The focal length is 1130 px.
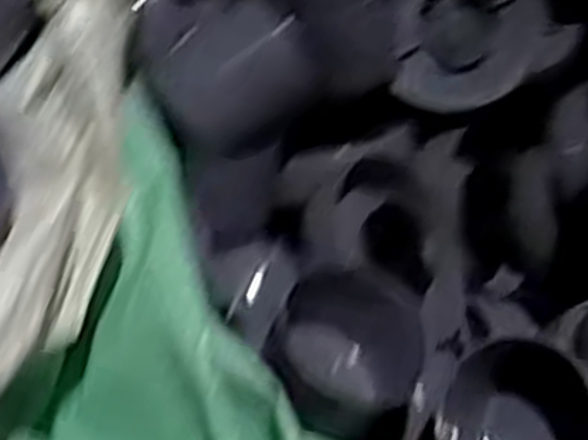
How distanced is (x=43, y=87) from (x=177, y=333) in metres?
0.171

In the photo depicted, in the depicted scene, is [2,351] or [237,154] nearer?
[2,351]

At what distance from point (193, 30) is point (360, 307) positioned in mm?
277

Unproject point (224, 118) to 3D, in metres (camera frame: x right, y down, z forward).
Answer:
(-0.053, -0.078, 0.865)

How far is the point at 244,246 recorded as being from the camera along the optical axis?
910mm

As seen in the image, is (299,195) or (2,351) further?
(299,195)

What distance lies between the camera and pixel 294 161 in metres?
0.923

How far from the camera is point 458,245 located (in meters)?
0.942

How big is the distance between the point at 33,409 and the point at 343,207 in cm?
30.8

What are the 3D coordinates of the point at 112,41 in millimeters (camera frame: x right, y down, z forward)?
(-112, -110, 697)

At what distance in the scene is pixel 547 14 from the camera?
1.004 m

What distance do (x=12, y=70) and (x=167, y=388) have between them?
0.730ft

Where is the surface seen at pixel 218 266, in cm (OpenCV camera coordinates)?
(-6.1, 3.8, 91.9)

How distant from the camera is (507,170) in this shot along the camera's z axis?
3.347ft

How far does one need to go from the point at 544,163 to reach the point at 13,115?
525 mm

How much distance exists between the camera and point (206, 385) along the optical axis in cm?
69.7

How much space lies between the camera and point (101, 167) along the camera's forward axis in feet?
2.231

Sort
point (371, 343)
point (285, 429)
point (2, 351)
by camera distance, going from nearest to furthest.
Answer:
point (2, 351) < point (285, 429) < point (371, 343)

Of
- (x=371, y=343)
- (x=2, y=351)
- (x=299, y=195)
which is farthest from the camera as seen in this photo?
(x=299, y=195)

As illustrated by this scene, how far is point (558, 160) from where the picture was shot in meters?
1.036

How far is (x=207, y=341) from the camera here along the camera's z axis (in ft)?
2.300

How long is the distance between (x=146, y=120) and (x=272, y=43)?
140mm
